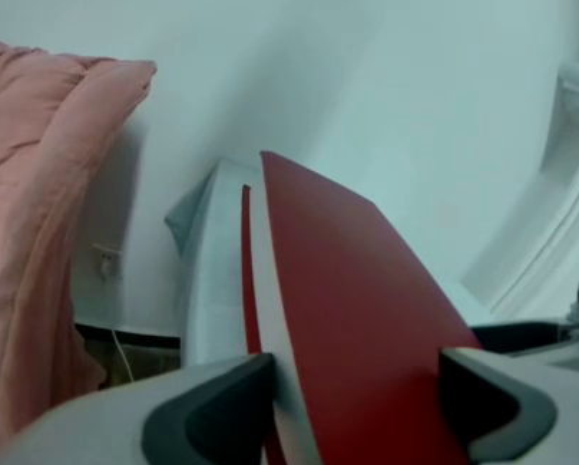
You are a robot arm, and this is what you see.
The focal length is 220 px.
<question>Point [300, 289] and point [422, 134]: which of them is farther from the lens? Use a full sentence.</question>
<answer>Of point [300, 289] and point [422, 134], the more distant from the viewpoint is point [422, 134].</answer>
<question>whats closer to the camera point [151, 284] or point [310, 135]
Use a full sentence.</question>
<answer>In the comparison between point [151, 284] and point [310, 135], the closer to the camera is point [310, 135].</answer>
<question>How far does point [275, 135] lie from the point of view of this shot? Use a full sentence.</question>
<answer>From where the picture was taken, point [275, 135] is about 18.3 in away.</answer>
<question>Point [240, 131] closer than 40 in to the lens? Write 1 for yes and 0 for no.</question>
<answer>1</answer>
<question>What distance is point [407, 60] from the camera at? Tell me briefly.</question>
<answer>The camera's distance to point [407, 60] comes out to 16.0 in.</answer>
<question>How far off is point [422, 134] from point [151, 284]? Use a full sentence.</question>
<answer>A string stretched from point [151, 284] to point [422, 134] would measure 34.5 in.</answer>
